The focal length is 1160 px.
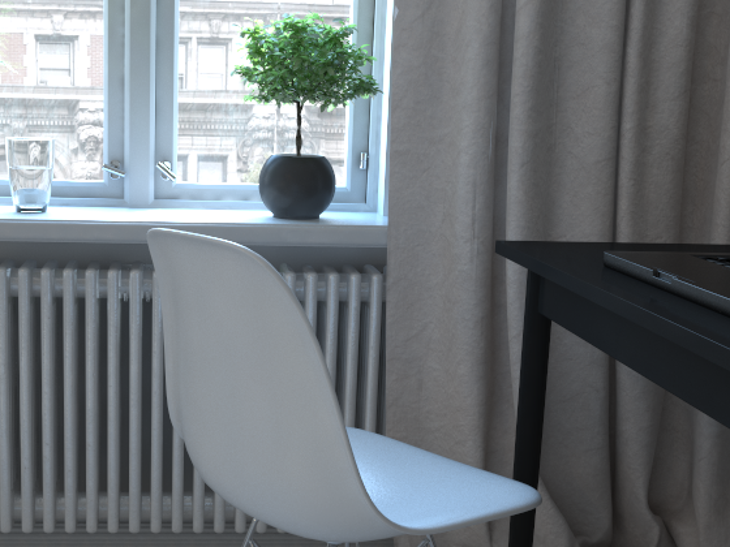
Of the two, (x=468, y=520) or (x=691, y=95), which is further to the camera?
(x=691, y=95)

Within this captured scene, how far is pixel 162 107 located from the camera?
2422 mm

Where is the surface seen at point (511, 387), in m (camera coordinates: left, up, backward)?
(-0.28, -0.22, -2.29)

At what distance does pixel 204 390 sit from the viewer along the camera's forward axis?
5.03ft

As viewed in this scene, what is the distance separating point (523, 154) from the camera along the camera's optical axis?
2.14m

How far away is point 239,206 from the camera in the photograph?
245 centimetres

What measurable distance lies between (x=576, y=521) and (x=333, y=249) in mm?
734

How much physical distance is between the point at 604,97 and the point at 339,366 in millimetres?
753

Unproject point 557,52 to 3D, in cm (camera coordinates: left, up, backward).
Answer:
(-35, 40, -219)

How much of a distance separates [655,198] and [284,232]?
27.4 inches

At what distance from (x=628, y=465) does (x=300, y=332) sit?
1097 millimetres

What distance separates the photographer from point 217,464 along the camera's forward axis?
1545 millimetres

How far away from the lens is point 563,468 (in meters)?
2.27

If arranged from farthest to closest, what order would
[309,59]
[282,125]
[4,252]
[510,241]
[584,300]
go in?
[282,125] → [4,252] → [309,59] → [510,241] → [584,300]

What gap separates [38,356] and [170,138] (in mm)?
536

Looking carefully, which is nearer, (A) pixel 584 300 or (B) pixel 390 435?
(A) pixel 584 300

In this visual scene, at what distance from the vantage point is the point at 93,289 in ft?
7.27

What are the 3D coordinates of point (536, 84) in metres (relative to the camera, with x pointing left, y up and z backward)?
(-0.31, 0.34, -2.14)

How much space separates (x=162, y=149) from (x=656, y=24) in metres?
1.01

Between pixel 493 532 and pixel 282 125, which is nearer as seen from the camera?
pixel 493 532

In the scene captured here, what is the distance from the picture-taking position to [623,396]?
225 centimetres

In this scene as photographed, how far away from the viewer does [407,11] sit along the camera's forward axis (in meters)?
2.16

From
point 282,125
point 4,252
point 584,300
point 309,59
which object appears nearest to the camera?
point 584,300
